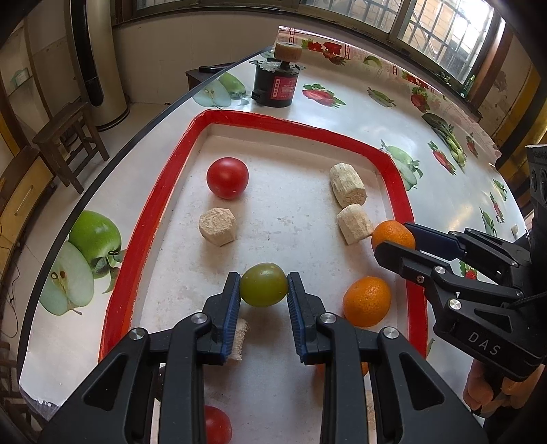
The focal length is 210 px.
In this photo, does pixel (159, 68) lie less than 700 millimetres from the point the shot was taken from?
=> Nope.
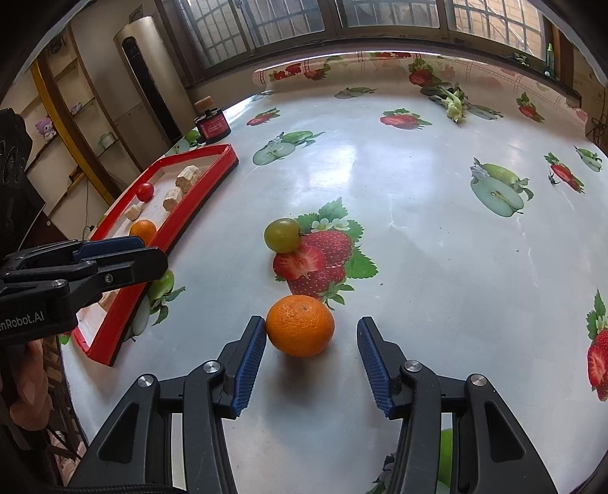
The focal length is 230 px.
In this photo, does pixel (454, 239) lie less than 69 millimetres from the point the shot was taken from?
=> Nope.
